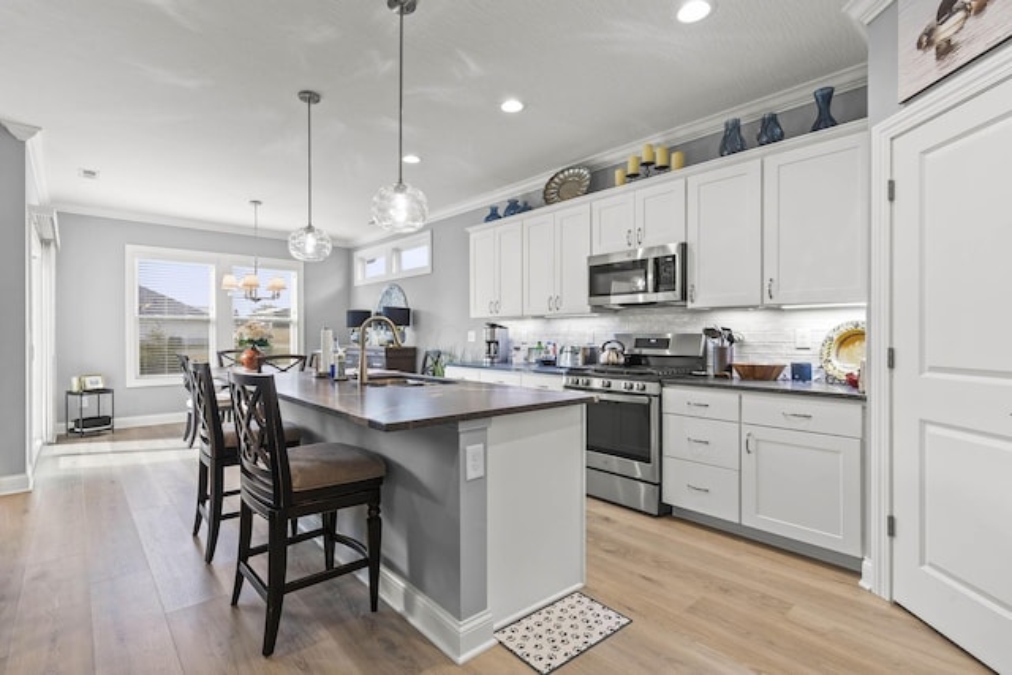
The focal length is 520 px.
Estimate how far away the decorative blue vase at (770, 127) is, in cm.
324.4
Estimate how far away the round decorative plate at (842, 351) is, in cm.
301.7
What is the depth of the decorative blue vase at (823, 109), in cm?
298.4
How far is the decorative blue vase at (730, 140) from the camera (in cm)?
340.0
